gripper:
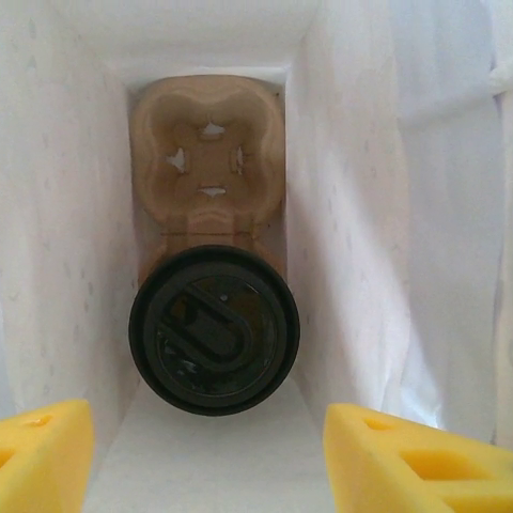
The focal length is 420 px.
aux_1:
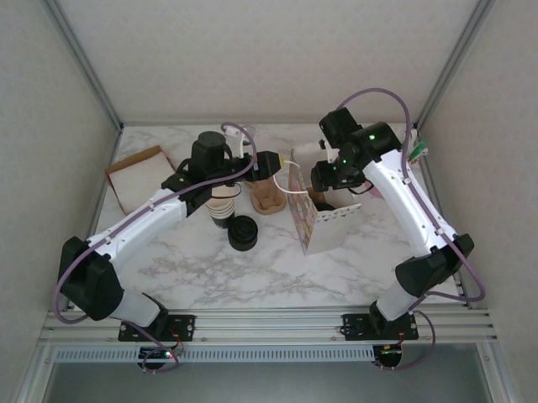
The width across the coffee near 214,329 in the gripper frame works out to 87 millimetres.
